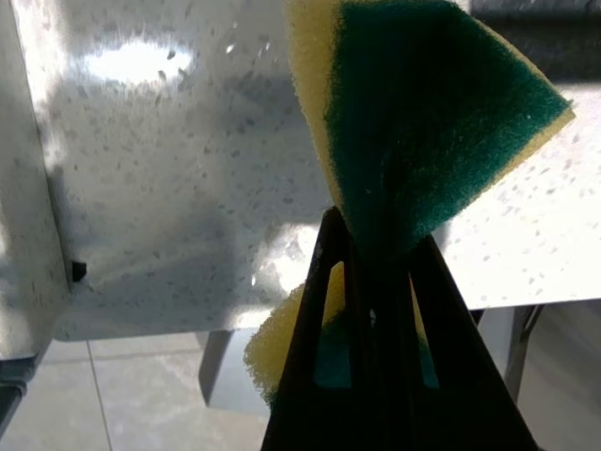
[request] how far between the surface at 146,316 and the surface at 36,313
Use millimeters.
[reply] 49 mm
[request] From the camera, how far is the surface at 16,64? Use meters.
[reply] 0.183 m
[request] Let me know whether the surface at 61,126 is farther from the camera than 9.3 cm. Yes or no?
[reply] yes
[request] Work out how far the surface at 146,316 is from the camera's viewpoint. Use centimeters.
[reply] 23.1 cm
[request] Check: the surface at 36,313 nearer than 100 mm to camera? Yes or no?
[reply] no
